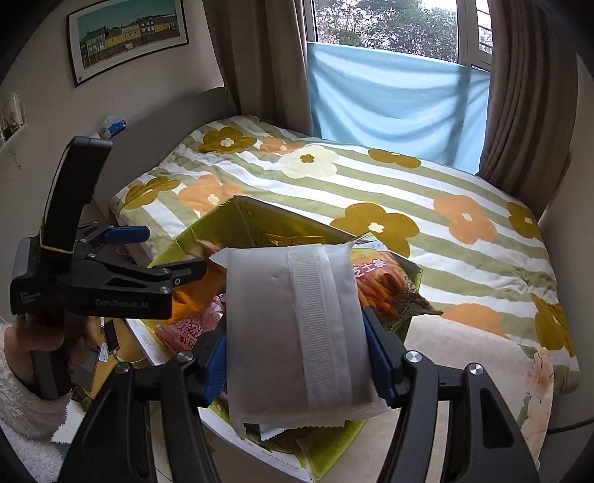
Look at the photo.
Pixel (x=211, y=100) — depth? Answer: 1127 mm
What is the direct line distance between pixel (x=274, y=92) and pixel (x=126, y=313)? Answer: 1583 mm
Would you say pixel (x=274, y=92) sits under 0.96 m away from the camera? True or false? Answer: false
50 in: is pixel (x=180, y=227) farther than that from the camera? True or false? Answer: false
